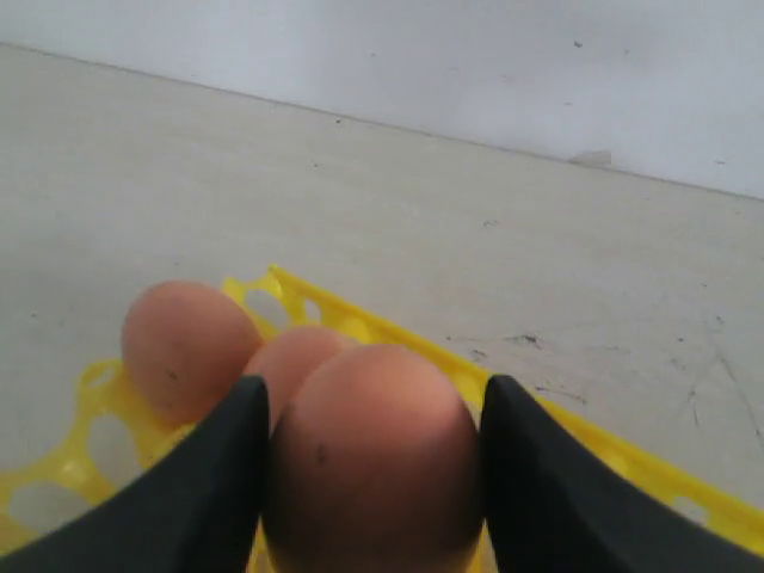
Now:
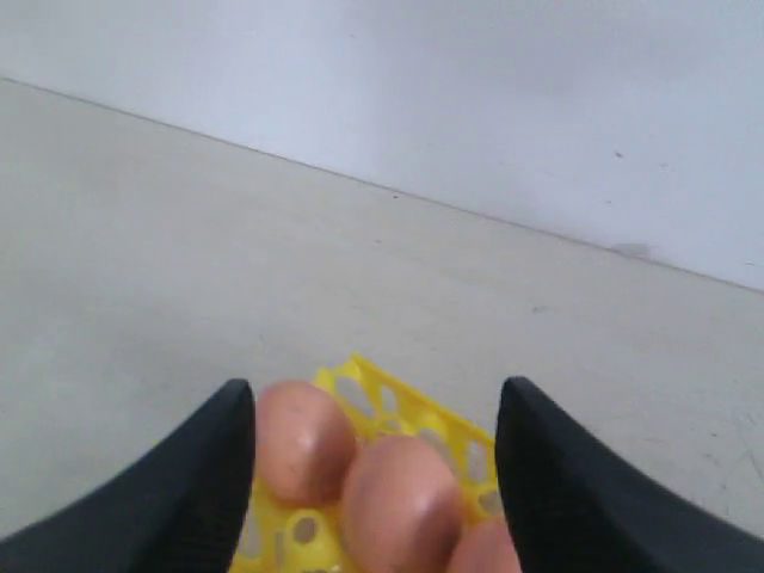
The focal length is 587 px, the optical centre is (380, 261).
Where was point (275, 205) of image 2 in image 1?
[203, 134]
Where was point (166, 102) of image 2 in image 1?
[89, 33]
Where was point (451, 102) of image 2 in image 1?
out of view
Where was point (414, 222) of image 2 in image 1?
[356, 144]
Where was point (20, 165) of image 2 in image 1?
out of view
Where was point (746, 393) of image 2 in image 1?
[718, 297]
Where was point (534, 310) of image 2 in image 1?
[483, 225]
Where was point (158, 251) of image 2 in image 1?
[69, 184]
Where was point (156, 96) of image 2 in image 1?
[78, 27]
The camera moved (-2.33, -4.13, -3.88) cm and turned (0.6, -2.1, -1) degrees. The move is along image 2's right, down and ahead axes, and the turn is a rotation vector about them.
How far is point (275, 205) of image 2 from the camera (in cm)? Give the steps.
In image 1: (203, 134)
Lens distortion: small
Corrected for the turn = (203, 134) rotated by (-0.6, 2.1, 1) degrees = (229, 139)
Parallax in y = 139 - 205 = -66 px
Pixels from centre = 139 - 261 = -122 px
Depth = (focal length · move down - pixels from centre · move ahead) / parallax = (587 · (-4.13) - (-122) · (-3.88)) / (-66) = (-2424.31 - 473.36) / (-66) = -2897.67 / (-66) = 43.9 cm
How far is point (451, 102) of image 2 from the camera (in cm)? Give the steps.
In image 1: out of view, so can't triangulate
Depth by eye ≈ 34.7 cm
